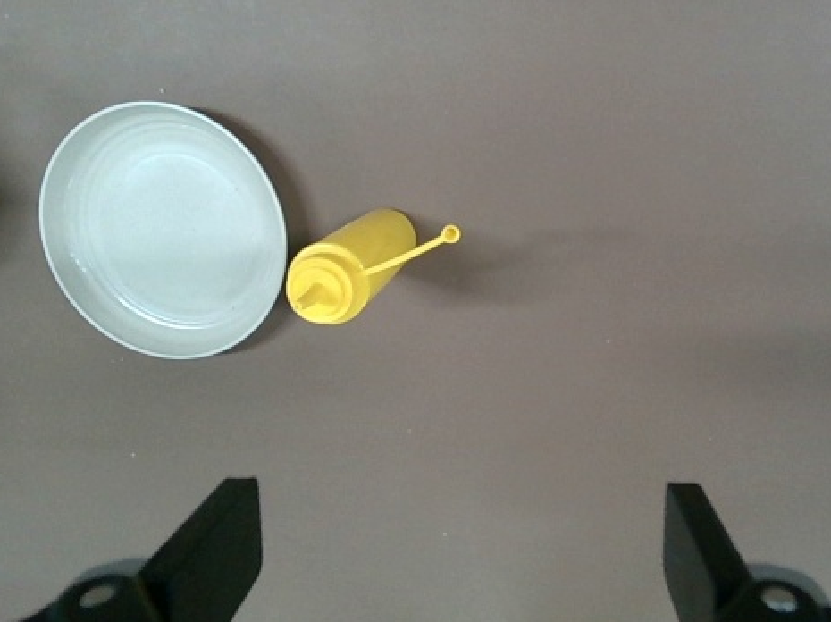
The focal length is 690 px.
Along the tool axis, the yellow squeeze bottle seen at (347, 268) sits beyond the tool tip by 22.8 centimetres.
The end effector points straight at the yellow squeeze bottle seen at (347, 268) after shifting 8.0 centimetres left and 2.1 centimetres up.
